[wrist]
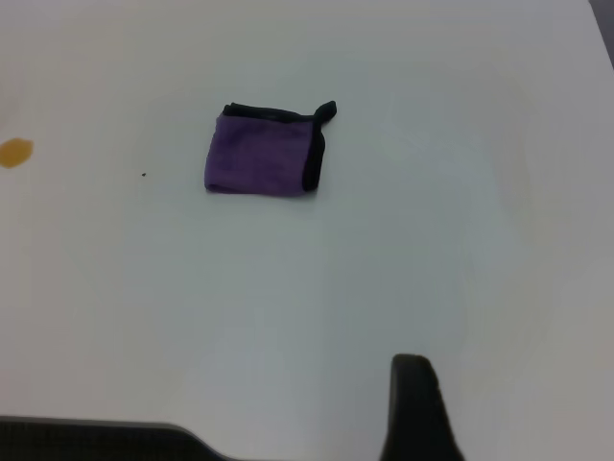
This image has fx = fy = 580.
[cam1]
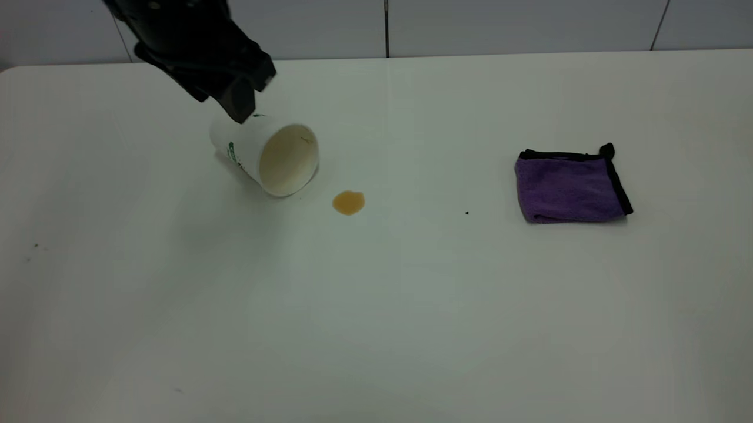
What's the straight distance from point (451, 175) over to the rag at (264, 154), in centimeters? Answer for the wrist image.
Around 18.3 centimeters.
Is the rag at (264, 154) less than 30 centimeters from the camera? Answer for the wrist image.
No.
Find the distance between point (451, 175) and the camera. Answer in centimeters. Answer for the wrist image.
It's roughly 56.5 centimeters from the lens.
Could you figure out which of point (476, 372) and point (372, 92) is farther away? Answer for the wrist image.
The farther one is point (372, 92).
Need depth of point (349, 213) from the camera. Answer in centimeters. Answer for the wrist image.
Somewhere near 54.9 centimeters.
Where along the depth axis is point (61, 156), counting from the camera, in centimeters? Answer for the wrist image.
It's about 59.6 centimeters away.
